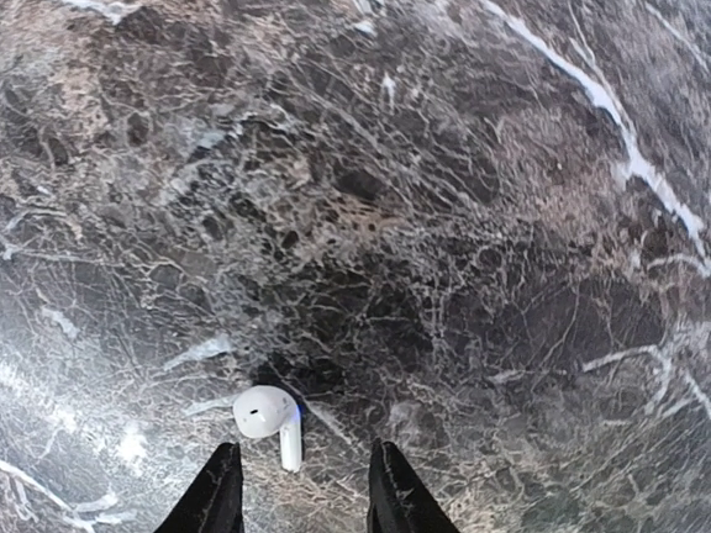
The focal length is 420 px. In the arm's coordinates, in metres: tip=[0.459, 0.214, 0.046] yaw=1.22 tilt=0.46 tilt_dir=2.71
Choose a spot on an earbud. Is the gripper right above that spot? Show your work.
Earbud: at (264, 410)
Going straight down, the gripper lands at: (302, 423)
Gap right in the image: about -0.010 m
Gap up in the image: about 0.008 m
Image right, in the arm's axes = (cos(yaw), sin(yaw)) = (cos(1.22), sin(1.22)) = (0.344, 0.939)
Image up, in the arm's axes = (-sin(yaw), cos(yaw)) = (-0.939, 0.344)
Move = gap right * image right + gap up * image up = -0.010 * (0.344, 0.939) + 0.008 * (-0.939, 0.344) = (-0.011, -0.007) m
Goal = tip + move = (0.459, 0.214) + (-0.011, -0.007) = (0.448, 0.207) m
Length of the move = sqrt((-0.011)^2 + (-0.007)^2) = 0.013 m
Lined up (within 0.02 m)? 0.013 < 0.02, so yes
